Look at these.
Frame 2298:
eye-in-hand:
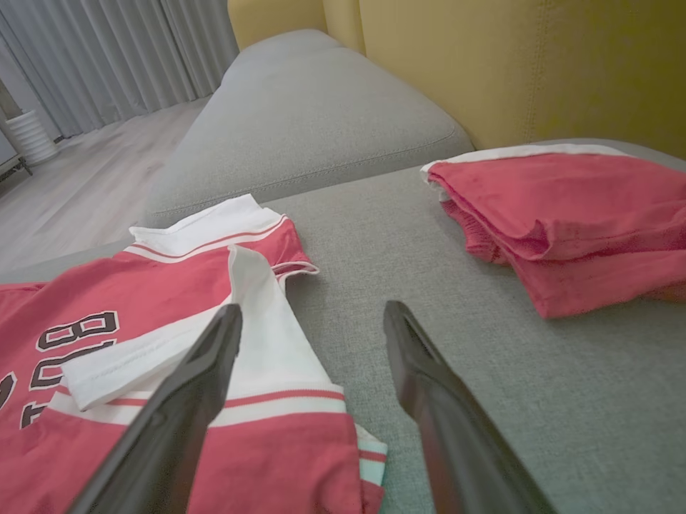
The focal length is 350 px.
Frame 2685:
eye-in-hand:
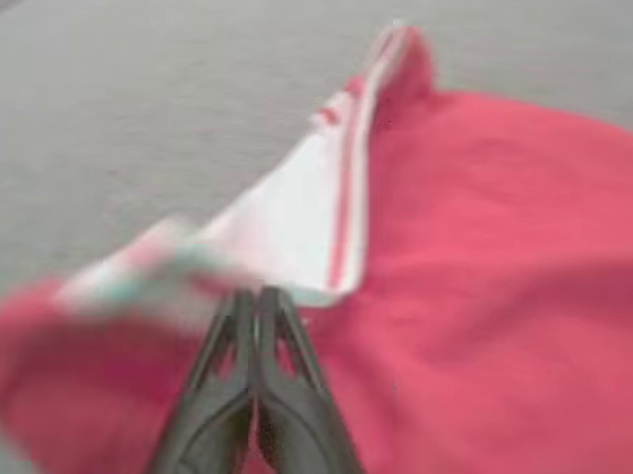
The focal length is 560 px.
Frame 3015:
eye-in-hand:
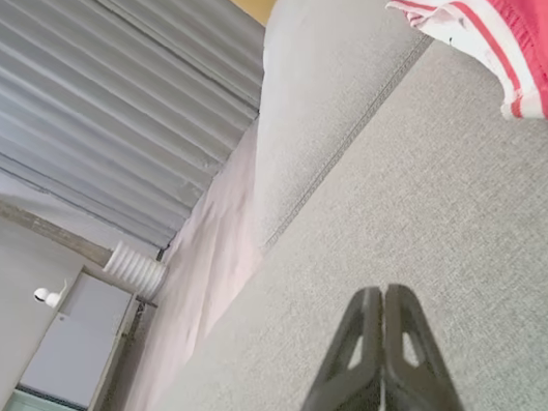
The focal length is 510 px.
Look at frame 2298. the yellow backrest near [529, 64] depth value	469 mm.
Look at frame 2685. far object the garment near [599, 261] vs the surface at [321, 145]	The surface at [321, 145].
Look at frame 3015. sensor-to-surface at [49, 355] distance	2602 mm.
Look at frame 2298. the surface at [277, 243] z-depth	271 mm.
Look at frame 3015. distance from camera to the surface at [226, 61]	3800 mm.
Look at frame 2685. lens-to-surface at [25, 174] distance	260 mm.
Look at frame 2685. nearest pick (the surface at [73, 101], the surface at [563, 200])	The surface at [563, 200].
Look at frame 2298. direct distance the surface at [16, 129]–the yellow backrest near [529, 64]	3366 mm.
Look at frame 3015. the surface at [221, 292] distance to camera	2158 mm.
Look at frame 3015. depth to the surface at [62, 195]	4224 mm.
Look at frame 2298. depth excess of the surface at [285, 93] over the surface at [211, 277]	597 mm.
